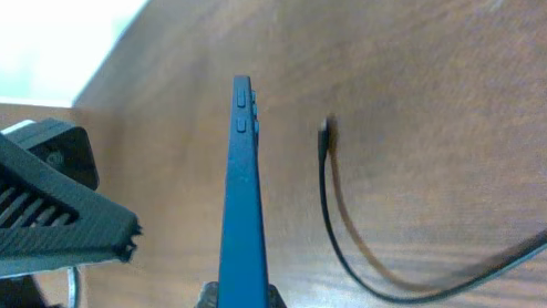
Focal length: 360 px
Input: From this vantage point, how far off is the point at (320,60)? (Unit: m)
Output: 0.305m
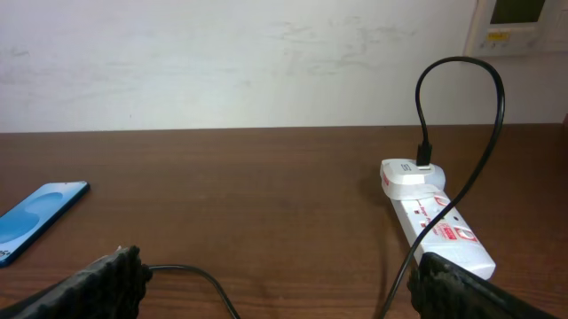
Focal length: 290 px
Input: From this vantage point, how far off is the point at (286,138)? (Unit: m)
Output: 0.584m
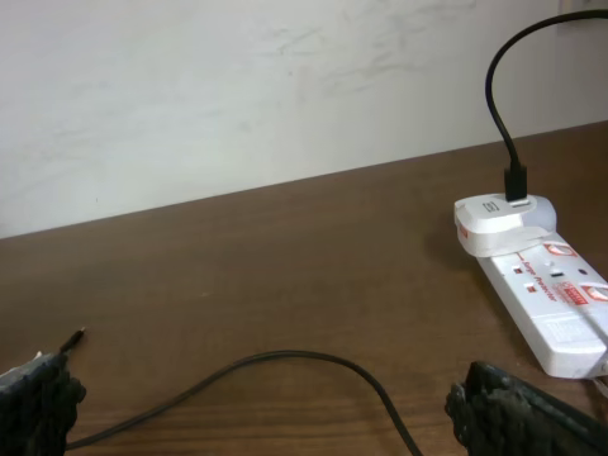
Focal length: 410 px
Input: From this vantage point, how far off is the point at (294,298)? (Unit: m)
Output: 0.391m
